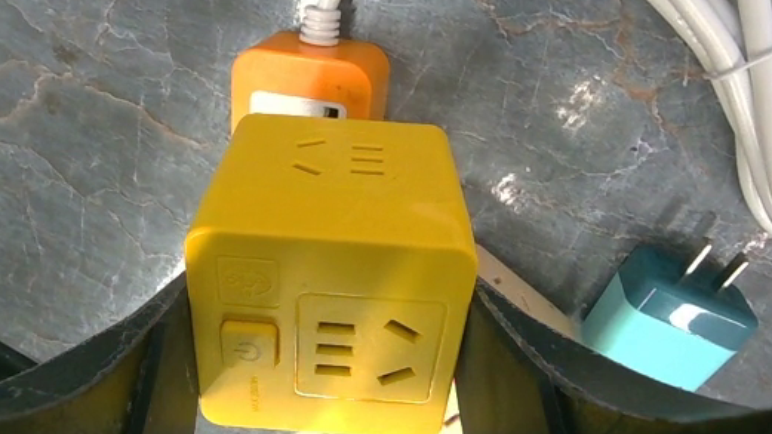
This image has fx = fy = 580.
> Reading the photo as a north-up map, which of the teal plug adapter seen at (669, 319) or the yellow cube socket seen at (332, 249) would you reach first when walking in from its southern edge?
the teal plug adapter
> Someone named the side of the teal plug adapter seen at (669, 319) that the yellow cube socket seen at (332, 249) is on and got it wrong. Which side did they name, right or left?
right
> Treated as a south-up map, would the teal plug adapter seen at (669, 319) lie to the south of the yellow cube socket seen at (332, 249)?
no
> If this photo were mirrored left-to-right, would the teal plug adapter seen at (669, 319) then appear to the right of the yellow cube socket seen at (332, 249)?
no
